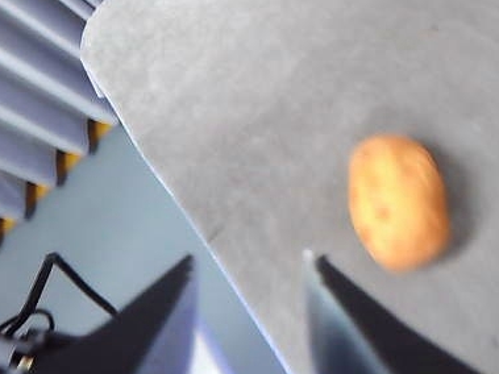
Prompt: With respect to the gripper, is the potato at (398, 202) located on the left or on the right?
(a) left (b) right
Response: b

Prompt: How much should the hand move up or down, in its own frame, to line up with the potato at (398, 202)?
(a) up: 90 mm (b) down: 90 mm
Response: b

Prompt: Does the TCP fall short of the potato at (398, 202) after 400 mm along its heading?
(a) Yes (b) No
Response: b

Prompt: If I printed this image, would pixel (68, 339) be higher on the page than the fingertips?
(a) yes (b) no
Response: b

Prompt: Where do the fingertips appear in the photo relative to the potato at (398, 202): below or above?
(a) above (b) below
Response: b

